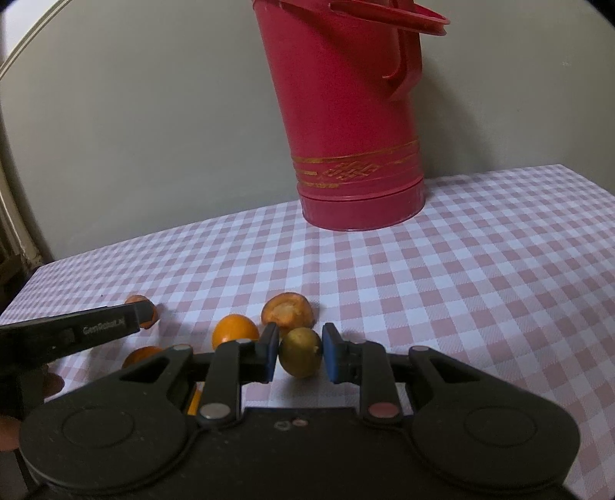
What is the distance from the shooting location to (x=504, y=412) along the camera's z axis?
0.047 metres

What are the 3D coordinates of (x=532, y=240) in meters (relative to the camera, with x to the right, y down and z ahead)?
(0.216, -0.019, 0.202)

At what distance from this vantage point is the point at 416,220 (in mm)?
279

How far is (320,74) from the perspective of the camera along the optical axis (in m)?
0.213

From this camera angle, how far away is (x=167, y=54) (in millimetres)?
313

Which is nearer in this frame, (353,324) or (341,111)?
(353,324)

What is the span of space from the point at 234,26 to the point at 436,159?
35.0 centimetres

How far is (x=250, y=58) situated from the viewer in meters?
0.319

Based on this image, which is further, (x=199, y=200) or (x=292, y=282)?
(x=199, y=200)

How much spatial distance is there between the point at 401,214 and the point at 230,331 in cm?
20.5

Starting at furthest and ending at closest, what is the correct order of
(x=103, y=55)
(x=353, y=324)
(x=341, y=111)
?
(x=103, y=55), (x=341, y=111), (x=353, y=324)

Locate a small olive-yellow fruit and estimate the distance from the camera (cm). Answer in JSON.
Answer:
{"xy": [301, 356], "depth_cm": 12.6}

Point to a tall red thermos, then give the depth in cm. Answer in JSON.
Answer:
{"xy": [346, 127], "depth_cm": 23.8}

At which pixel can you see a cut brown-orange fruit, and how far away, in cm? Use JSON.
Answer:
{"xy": [287, 309], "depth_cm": 17.9}

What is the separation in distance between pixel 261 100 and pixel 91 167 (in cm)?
34.8

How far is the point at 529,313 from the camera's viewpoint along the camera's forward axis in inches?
5.67

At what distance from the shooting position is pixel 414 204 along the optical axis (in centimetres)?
28.5

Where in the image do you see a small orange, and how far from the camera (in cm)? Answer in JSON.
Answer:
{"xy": [235, 329], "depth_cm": 16.8}

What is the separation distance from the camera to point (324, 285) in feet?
0.744

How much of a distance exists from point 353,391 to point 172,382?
105 millimetres

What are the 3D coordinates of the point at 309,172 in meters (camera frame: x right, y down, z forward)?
(0.009, -0.090, 0.285)
